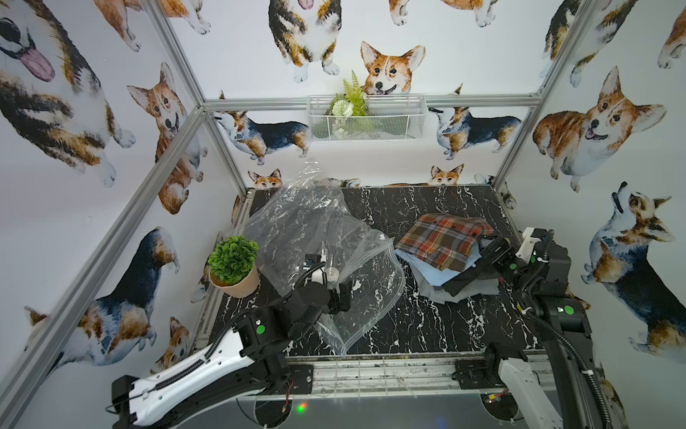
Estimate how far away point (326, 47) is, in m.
0.831
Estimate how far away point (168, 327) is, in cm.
77.4
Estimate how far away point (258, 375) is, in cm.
62.1
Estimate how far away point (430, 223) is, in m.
0.965
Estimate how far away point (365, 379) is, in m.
0.760
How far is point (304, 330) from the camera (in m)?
0.537
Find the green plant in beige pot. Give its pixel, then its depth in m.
(233, 270), 0.825 m
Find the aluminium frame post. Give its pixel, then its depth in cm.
(575, 25), 78.5 cm
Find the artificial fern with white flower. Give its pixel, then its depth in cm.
(353, 103), 83.3 cm
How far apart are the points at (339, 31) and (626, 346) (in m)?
1.150
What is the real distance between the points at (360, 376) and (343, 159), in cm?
79.5
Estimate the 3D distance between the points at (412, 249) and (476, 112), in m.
0.578
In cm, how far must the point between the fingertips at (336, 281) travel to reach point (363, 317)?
22.5
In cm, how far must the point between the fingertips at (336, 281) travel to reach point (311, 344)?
25.3
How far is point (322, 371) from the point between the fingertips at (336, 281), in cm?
28.0
